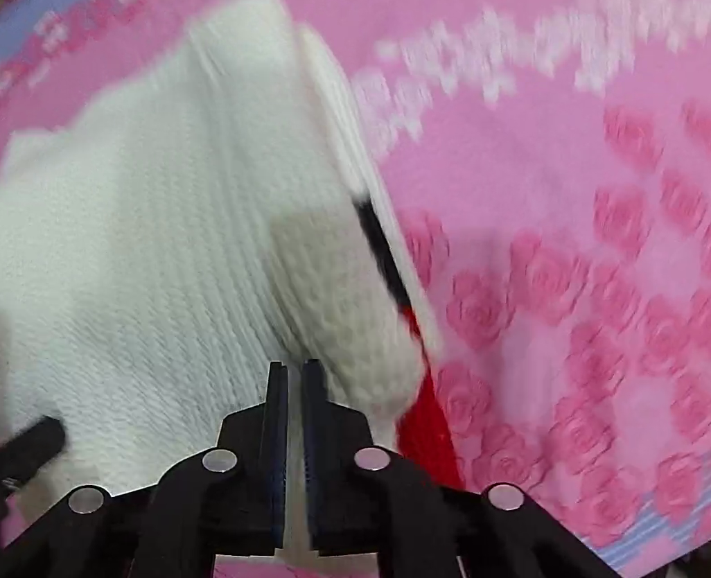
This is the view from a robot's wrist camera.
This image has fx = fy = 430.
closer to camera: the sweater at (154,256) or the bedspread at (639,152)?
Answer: the sweater
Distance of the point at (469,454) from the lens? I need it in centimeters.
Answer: 17.1 cm
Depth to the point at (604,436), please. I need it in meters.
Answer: 0.159 m
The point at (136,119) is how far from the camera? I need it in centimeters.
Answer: 18.0 cm
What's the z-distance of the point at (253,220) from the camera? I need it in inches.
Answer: 5.5 in
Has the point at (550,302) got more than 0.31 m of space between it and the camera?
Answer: no
